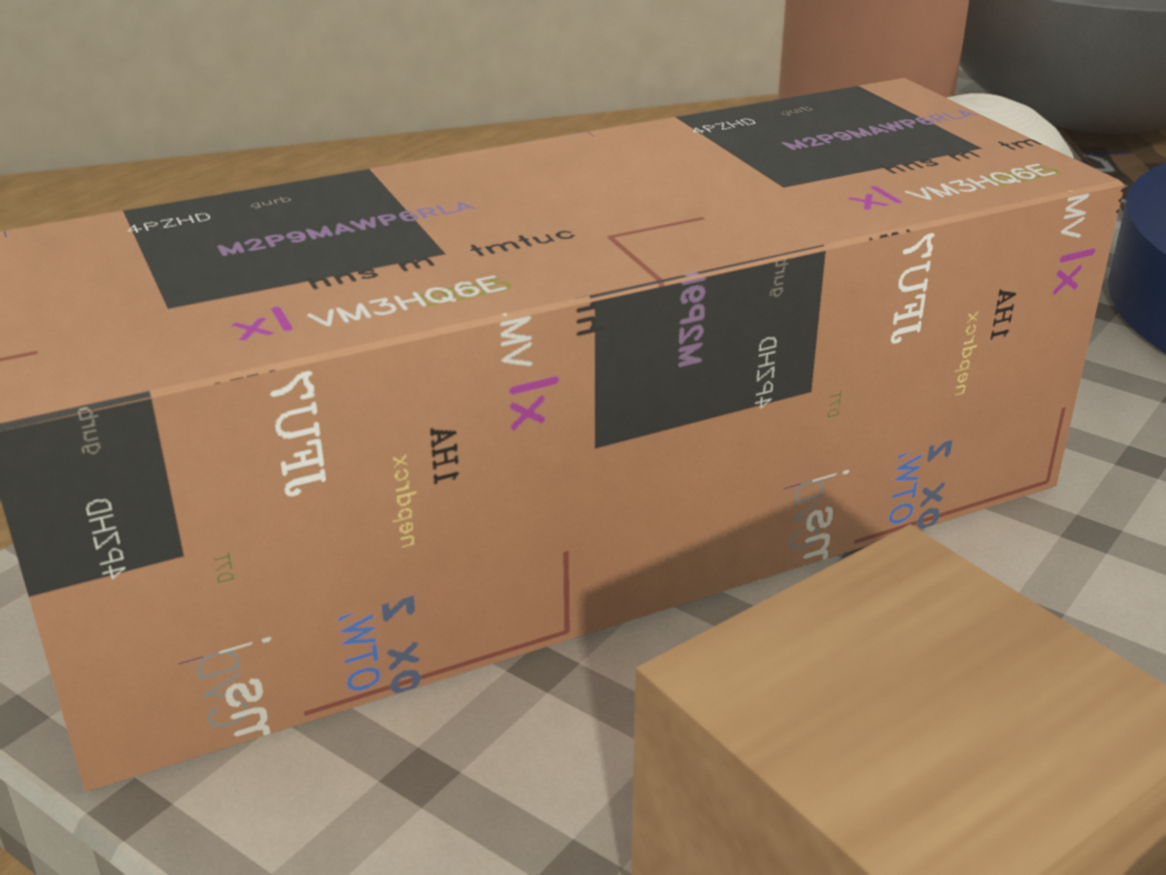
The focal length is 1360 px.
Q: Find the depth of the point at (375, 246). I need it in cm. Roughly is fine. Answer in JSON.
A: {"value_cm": 24}
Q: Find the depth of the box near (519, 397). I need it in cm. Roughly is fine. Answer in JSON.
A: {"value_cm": 22}
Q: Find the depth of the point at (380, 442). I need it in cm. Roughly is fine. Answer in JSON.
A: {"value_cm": 22}
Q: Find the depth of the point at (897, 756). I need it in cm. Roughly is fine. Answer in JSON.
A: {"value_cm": 16}
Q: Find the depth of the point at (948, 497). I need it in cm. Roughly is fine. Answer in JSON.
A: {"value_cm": 28}
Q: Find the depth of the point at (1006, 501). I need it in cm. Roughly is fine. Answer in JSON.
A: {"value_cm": 29}
